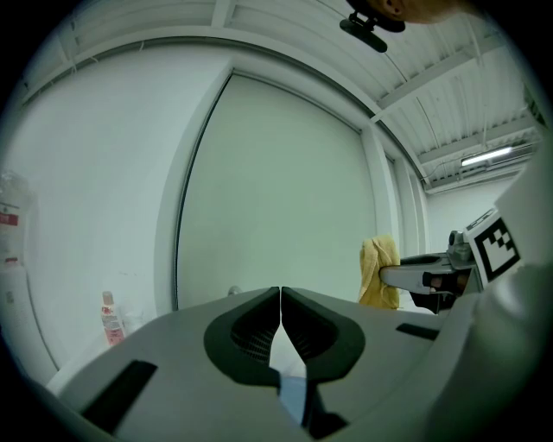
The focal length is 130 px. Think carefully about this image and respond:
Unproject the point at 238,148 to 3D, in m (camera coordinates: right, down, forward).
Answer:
(-0.219, -0.414, 0.656)

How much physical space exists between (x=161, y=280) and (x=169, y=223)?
0.215m

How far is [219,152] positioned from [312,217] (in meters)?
0.645

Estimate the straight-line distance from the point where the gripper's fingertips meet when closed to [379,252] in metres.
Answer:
0.164

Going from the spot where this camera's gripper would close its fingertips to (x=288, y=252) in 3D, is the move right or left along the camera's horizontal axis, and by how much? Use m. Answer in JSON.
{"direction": "right", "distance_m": 0.044}

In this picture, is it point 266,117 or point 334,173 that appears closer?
point 266,117

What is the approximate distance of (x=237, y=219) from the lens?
0.599 metres

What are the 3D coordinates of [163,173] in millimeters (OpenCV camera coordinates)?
(-403, -173, 358)

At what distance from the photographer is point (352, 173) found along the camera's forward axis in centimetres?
105.9

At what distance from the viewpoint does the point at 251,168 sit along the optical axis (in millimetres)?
669

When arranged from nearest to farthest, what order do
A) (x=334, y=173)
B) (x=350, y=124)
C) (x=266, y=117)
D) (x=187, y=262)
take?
(x=187, y=262) → (x=266, y=117) → (x=334, y=173) → (x=350, y=124)

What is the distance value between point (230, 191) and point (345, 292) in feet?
3.227

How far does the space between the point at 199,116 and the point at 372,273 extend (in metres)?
0.880

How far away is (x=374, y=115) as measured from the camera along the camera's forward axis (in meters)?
1.136

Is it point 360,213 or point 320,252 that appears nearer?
point 320,252

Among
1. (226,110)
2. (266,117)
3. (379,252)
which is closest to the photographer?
(379,252)

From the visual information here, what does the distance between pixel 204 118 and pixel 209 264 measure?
0.780m

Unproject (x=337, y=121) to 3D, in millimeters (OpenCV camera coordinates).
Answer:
(649, -1109, 1153)

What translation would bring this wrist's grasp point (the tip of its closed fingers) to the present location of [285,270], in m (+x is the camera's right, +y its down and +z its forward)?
(0.030, 0.200, 0.544)

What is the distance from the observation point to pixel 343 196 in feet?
3.072

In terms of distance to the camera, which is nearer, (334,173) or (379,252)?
(379,252)

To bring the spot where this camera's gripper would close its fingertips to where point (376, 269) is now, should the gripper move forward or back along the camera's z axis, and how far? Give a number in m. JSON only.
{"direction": "forward", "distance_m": 0.057}

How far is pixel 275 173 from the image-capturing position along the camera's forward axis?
72.2 cm

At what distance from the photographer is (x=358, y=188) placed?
41.37 inches

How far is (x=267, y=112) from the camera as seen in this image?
0.782 metres

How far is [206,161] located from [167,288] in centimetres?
60.3

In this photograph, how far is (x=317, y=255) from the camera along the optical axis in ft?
2.462
